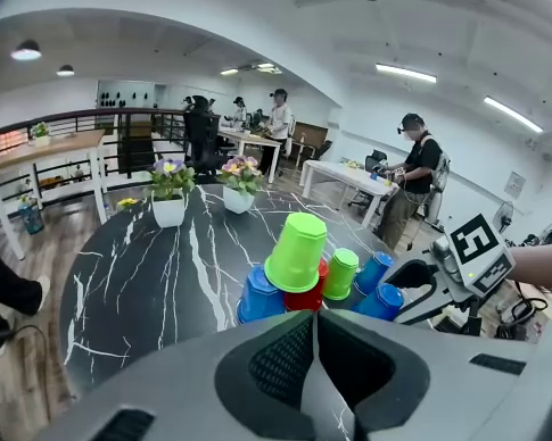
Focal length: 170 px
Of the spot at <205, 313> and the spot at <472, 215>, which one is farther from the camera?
The spot at <205, 313>.

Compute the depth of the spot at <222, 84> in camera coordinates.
464.3 centimeters.

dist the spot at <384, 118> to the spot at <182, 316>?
498.3 centimeters.

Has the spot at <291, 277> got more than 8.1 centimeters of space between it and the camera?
Yes.

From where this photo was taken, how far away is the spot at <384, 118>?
338.7 centimeters.

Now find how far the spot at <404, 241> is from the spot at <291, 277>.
285.9 centimeters.

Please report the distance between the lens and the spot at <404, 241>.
222.5 centimeters.

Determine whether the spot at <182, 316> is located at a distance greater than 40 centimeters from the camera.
No.

